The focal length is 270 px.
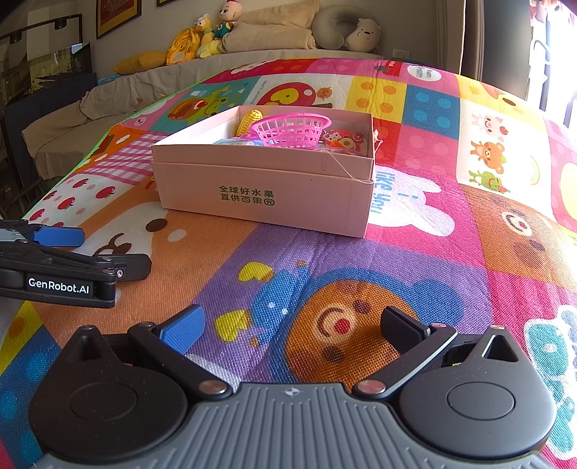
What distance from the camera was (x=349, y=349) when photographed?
0.453 feet

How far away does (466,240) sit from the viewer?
211mm

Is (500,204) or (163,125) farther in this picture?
(163,125)

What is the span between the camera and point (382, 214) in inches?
9.61

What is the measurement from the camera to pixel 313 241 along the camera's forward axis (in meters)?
0.212

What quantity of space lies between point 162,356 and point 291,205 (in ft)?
0.535

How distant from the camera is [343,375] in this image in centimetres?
12.5

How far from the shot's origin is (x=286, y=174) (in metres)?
0.196

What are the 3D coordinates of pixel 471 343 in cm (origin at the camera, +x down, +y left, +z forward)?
(3.4, -6.1, 7.2)

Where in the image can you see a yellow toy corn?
[249,120]

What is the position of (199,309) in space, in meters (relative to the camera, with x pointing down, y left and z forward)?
(0.032, 0.045, 0.123)

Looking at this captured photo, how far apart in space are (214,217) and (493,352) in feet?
0.759

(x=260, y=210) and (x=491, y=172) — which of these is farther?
(x=491, y=172)

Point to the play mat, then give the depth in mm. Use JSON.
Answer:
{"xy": [450, 235], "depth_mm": 218}

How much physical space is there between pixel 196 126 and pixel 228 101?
0.270m

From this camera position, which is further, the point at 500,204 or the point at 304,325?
the point at 500,204

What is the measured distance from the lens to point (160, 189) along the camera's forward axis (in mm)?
239

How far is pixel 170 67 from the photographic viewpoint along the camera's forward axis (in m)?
1.176

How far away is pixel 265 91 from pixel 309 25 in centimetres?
85.1

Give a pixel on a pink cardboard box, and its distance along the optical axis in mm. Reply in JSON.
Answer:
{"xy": [267, 194], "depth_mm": 212}

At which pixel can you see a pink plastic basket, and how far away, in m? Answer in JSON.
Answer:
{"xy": [290, 130], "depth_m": 0.253}
